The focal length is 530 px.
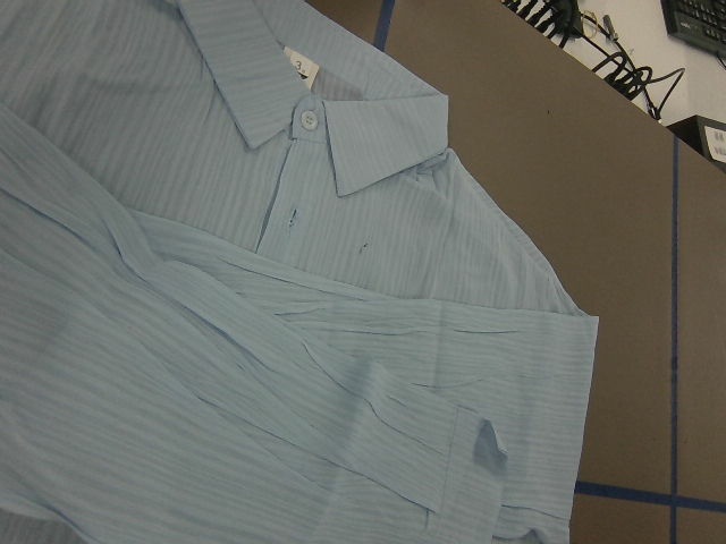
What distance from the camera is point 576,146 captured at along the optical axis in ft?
1.660

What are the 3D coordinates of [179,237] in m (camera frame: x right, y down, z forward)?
(-0.099, -0.020, 0.285)

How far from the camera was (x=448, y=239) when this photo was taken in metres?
0.394

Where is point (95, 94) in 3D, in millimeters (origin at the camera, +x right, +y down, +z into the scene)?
(-140, -94, 275)

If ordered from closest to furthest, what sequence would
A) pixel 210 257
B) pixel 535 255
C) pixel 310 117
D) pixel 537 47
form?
pixel 210 257 → pixel 310 117 → pixel 535 255 → pixel 537 47

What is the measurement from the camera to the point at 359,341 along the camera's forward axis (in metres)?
0.336

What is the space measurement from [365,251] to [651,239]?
363 millimetres

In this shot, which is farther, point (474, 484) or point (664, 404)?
point (664, 404)

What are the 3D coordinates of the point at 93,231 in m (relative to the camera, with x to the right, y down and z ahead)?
(-0.130, -0.021, 0.254)

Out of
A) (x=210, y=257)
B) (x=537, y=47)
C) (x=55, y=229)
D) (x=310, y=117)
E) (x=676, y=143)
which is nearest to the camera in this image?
(x=55, y=229)

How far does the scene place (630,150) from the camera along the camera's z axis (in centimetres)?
55.9

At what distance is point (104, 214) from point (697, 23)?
41.05 inches

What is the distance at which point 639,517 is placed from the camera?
0.466 metres

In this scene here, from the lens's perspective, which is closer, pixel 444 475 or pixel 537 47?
pixel 444 475

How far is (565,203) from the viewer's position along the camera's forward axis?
48.3 cm

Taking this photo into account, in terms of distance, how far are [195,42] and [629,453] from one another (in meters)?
0.479

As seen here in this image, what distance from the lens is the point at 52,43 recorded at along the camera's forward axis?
0.880ft

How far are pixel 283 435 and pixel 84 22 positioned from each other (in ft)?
0.812

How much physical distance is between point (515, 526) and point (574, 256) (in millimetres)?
236

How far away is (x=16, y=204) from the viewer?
246 mm

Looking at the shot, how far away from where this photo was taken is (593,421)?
1.492 feet

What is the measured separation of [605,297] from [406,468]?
0.271 meters

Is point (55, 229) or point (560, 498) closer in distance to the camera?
point (55, 229)
